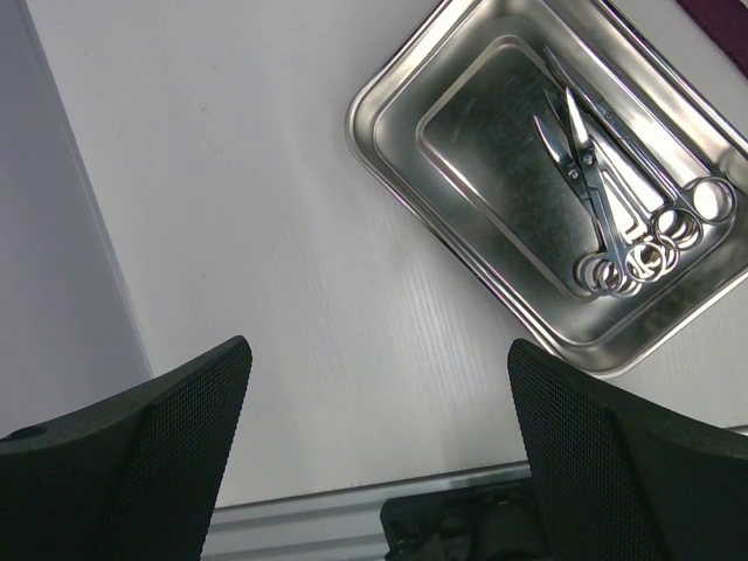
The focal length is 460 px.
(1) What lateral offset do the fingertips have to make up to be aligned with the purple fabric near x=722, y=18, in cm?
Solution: 20.4 cm right
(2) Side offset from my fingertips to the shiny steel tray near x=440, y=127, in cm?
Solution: 4.0 cm right
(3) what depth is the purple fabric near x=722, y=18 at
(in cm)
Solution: 27.0 cm
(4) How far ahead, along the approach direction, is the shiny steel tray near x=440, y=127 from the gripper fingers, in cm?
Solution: 20.3 cm
